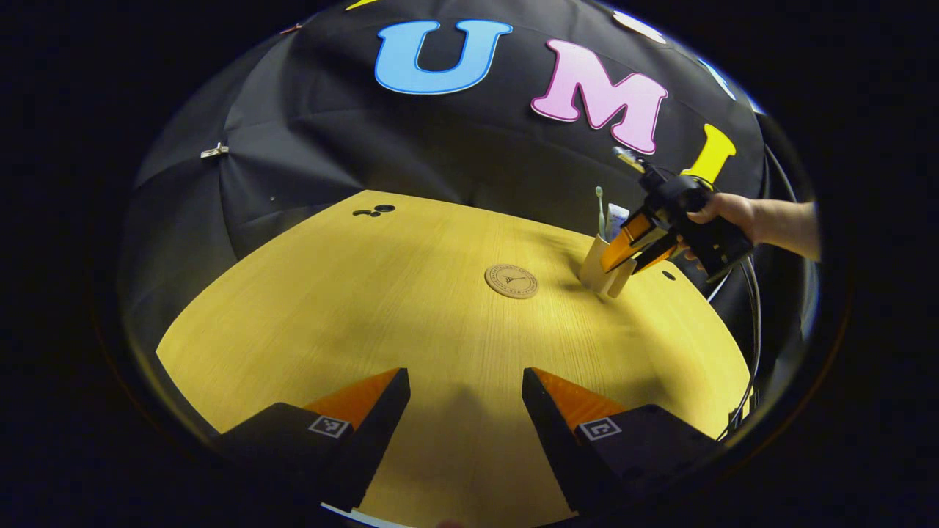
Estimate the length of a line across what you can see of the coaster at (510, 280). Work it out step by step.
Physical size: about 8.9 cm
Edge pixels: (484, 274), (538, 288)
Size in the image = sqrt((538 - 484)^2 + (288 - 274)^2) = 56 px
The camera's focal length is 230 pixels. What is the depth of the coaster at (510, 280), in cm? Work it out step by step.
Distance = focal length * physical size / size in the image = 230 * 8.9 / 56 = 36.6 cm
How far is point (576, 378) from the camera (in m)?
0.218
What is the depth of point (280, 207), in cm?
47.2
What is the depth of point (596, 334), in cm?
28.5
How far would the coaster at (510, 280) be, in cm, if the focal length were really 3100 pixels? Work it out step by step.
Distance = focal length * physical size / size in the image = 3100 * 8.9 / 56 = 492.7 cm
